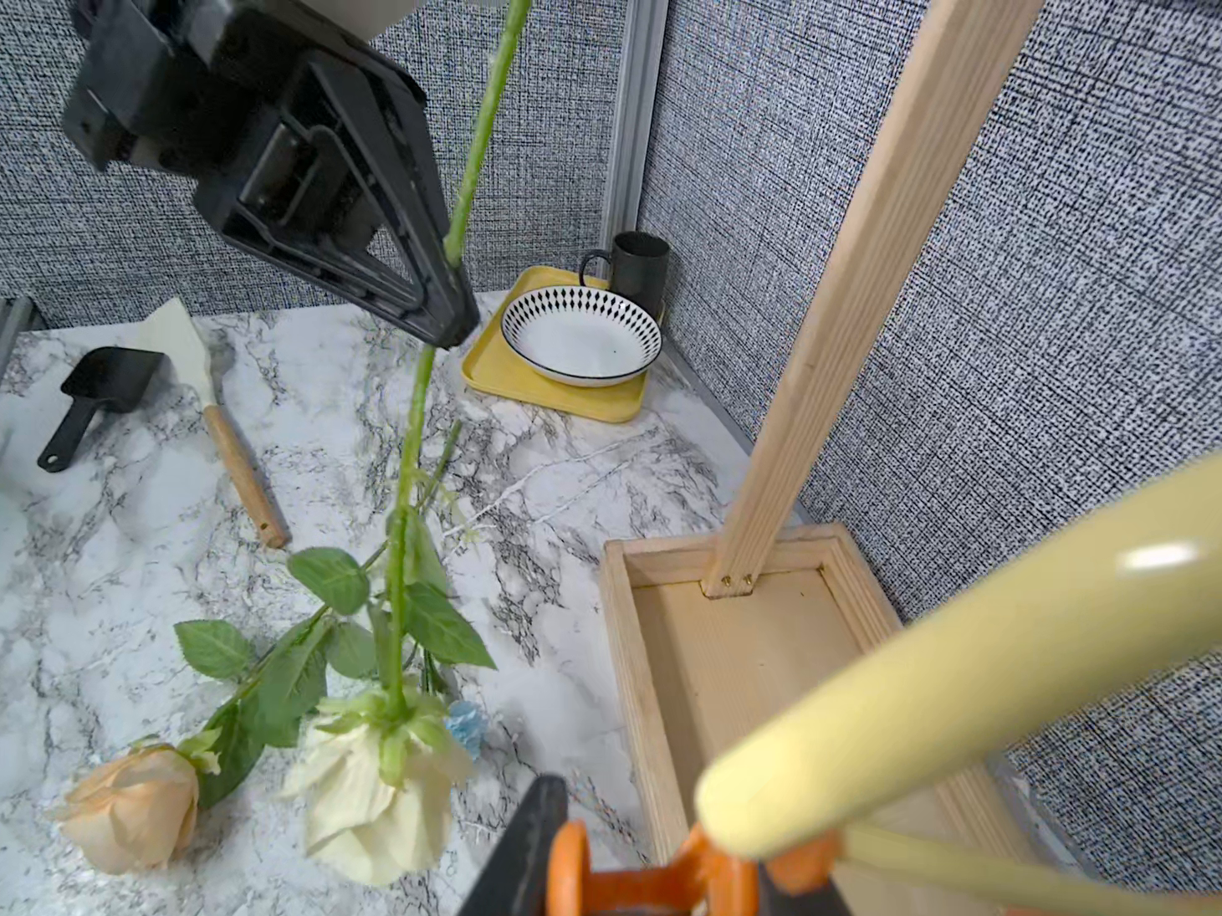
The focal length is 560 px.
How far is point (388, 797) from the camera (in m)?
0.22
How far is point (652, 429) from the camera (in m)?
0.68
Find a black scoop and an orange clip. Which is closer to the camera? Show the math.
Black scoop: at (94, 392), depth ≈ 53.5 cm
Orange clip: at (649, 913), depth ≈ 8.1 cm
Compare the depths: 8.1 < 53.5
Closer: orange clip
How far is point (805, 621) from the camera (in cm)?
51.5
